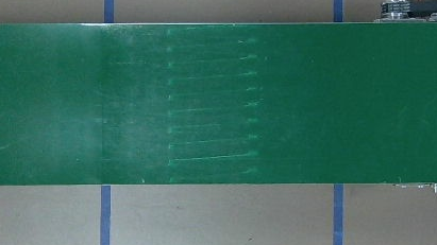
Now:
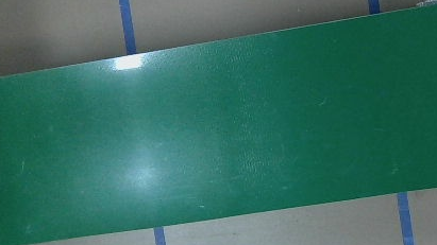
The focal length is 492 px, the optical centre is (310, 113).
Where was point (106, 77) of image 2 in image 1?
[77, 40]
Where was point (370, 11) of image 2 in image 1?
[334, 19]
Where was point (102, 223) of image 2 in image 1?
[54, 175]
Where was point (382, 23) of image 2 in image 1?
[341, 31]
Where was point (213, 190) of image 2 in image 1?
[165, 158]
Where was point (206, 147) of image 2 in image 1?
[166, 118]
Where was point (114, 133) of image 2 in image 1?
[80, 92]
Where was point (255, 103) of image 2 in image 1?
[218, 84]
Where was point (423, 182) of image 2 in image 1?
[357, 177]
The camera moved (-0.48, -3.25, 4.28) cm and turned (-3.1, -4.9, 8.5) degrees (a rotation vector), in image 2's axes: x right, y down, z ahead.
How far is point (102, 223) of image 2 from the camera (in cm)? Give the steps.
In image 1: (54, 175)
Lens distortion: small
With the camera's turn undone = (54, 175) rotated by (3.1, 4.9, -8.5) degrees = (116, 179)
Shift in y = 179 − 223 = -44 px
Pixels from centre = 179 − 113 = 66 px
Depth = (focal length × move down − pixels from centre × move ahead) / shift = (492 × (-3.25) − 66 × 4.28) / (-44) = (-1599 − 282.48) / (-44) = -1881.48 / (-44) = 42.8 cm
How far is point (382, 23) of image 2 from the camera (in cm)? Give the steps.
In image 1: (341, 31)
Lens distortion: small
With the camera's turn undone = (341, 31) rotated by (3.1, 4.9, -8.5) degrees = (369, -4)
Shift in y = -4 − 23 = -27 px
Pixels from centre = -4 − 113 = -117 px
Depth = (focal length × move down − pixels from centre × move ahead) / shift = (492 × (-3.25) − (-117) × 4.28) / (-27) = (-1599 − (-500.76)) / (-27) = -1098.24 / (-27) = 40.7 cm
